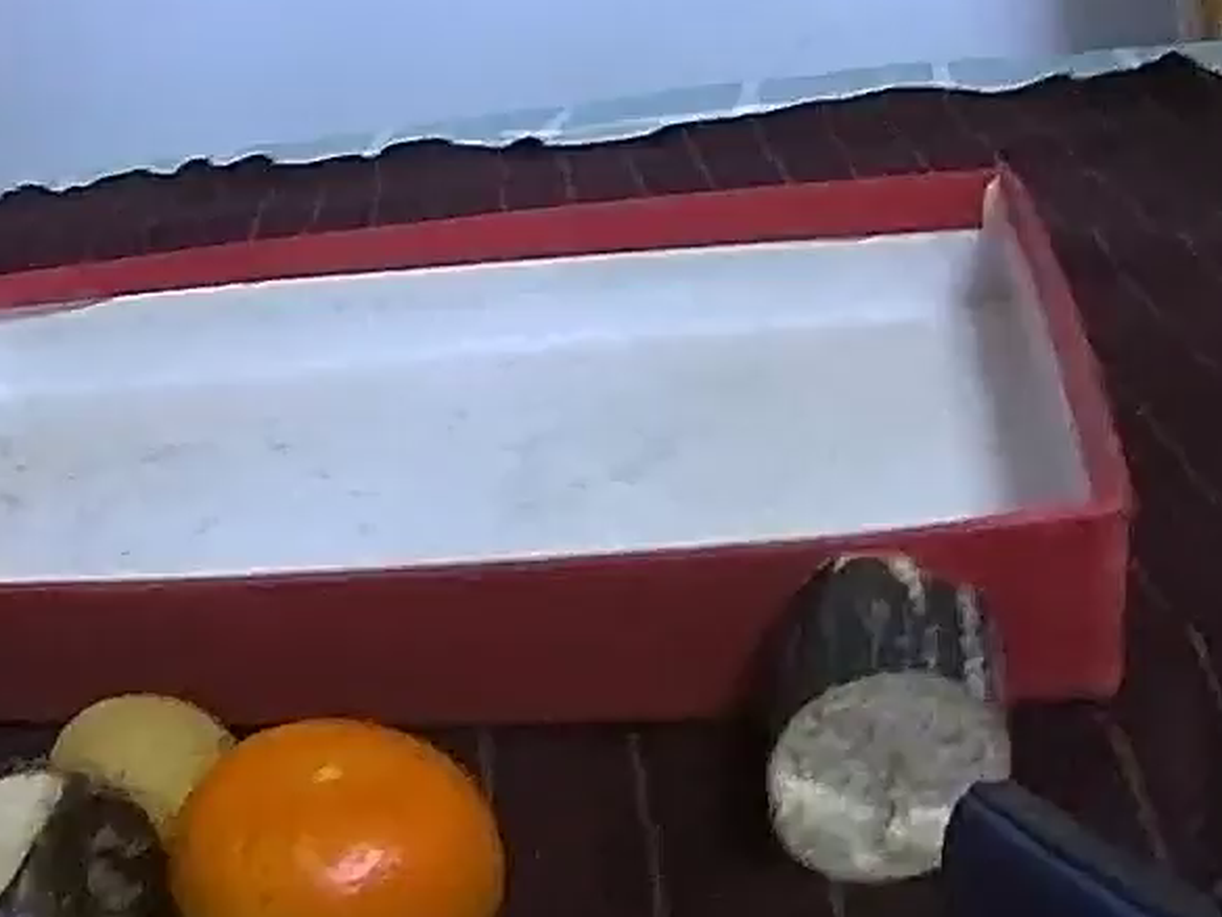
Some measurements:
Input: In the frame, is the orange at [335, 855] to the right or to the left of the dark sugarcane segment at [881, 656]? Answer in JSON.
Output: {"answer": "left"}
Input: Does the orange at [335, 855] need to move down or up in the image so that it reaches the dark sugarcane segment? Answer in JSON.
Output: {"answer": "up"}
